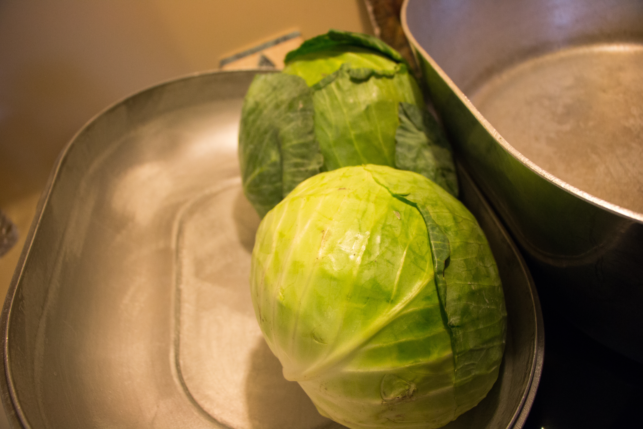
### Which is further into the scene, the spot at pixel <405, 278> or the darker green cabbage at pixel <337, 119>?
the darker green cabbage at pixel <337, 119>

### Please determine how far apart the darker green cabbage at pixel <337, 119> and the cabbage outer leaf at pixel <277, 139> are. No need to be exact.
0.06 m

### Report the point-to-point distance between the spot at pixel <405, 278> and the spot at pixel <147, 130>. No need to be exact.
0.42 m

### For the log: distance between the spot at pixel <376, 100> and the spot at pixel <103, 317>? No need to be exact.
0.32 m

### how far away is the cabbage outer leaf at pixel <277, 139> from the camera in this shot
No need to be exact.
0.41 m

### Please tell me the depth of the spot at pixel <376, 100> as seen from the camera. No need to be exact.
0.40 m

### Of the spot at pixel <103, 317> and the spot at pixel <147, 130>, which is a longer way from the camera?
the spot at pixel <147, 130>

